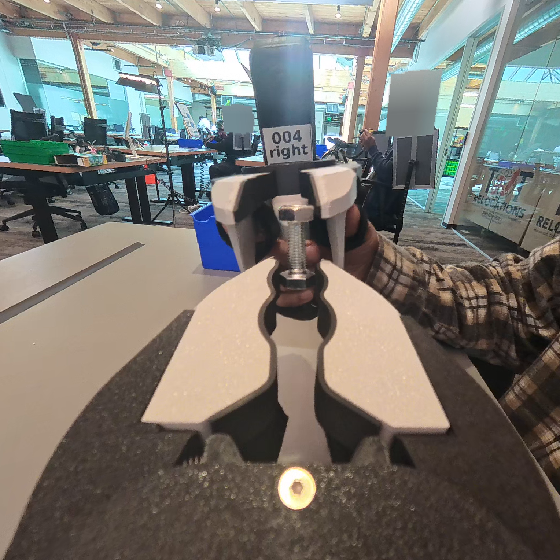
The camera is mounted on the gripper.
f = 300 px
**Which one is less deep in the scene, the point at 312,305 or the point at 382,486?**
point at 382,486

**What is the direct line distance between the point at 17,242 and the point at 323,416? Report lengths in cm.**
352.3

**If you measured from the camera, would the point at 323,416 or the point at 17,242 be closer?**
point at 323,416

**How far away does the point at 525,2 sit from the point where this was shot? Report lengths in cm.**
289.3

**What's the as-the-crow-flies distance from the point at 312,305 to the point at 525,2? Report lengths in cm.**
460.3

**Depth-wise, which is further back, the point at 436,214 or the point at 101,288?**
point at 436,214

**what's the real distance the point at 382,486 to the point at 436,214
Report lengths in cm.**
554.5

